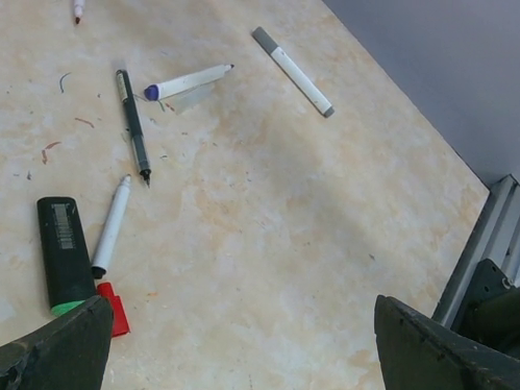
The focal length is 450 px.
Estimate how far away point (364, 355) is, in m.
0.376
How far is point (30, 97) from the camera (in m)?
0.320
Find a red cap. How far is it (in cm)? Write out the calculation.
Position in the image: (123, 320)
Edge pixels: (105, 283), (121, 333)
Size in the image = sqrt((121 - 105)^2 + (333 - 283)^2) = 52 px
Physical size ≈ 3.3 cm
Distance = focal length * physical size / size in the image = 450 * 3.3 / 52 = 28.6 cm
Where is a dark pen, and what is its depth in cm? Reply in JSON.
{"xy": [126, 94], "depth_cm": 35.7}
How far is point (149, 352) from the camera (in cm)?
28.6
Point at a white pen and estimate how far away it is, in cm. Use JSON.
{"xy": [120, 198], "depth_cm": 31.4}
